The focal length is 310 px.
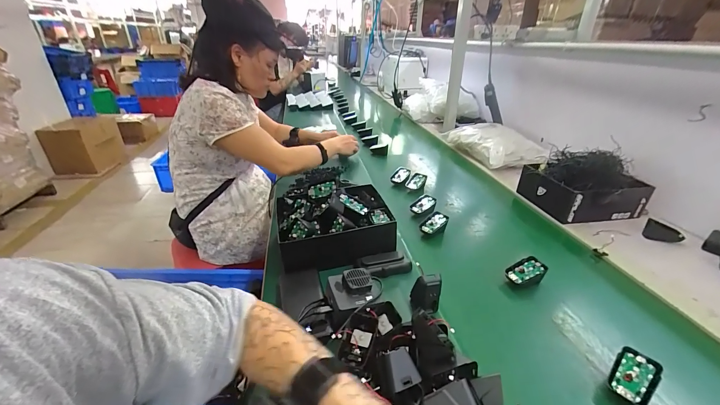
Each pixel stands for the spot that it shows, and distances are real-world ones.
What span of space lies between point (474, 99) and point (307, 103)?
1.031 m

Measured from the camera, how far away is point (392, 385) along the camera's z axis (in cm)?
35.1

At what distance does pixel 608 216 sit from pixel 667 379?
1.348 feet

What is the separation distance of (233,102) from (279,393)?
0.752m

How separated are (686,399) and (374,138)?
1.135 m

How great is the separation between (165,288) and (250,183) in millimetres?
769

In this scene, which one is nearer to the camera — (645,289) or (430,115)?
(645,289)

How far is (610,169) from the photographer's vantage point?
0.768 m

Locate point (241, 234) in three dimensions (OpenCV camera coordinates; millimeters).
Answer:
(-374, 101, 975)

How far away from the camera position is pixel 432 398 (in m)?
0.359

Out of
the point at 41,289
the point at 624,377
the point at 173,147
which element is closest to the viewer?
the point at 41,289

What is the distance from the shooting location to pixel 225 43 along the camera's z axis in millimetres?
872

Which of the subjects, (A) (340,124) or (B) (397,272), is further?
(A) (340,124)

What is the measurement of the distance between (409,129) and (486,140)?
2.411ft

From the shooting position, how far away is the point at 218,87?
0.859 m

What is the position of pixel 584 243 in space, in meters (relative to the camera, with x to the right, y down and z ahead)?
(0.512, 0.095, 0.706)

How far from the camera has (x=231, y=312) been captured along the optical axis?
0.314 meters

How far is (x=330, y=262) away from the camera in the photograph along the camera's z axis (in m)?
0.602

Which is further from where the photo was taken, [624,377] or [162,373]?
[624,377]

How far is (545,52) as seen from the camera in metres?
1.161

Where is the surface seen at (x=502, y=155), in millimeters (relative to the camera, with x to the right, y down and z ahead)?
(482, -158, 1048)

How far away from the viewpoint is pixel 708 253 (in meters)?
0.680

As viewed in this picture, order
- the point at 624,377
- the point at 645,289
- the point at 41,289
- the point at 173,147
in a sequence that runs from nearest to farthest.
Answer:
the point at 41,289, the point at 624,377, the point at 645,289, the point at 173,147
